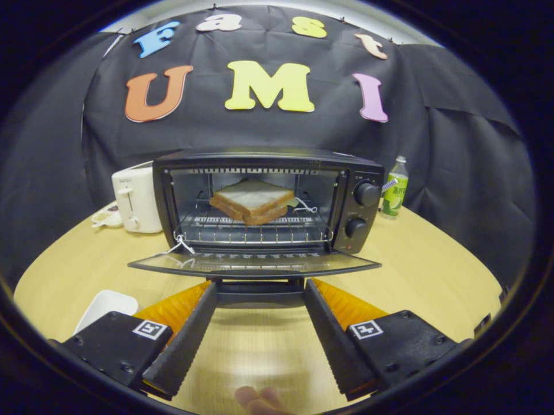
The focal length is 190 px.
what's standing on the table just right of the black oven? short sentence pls It's a bottle with a green label.
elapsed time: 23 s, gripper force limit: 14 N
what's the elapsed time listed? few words 23 s
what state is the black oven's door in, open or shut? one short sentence The oven door is open.
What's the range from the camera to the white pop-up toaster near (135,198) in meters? 0.29 m.
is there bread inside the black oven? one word Yes
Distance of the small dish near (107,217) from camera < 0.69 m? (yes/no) Yes.
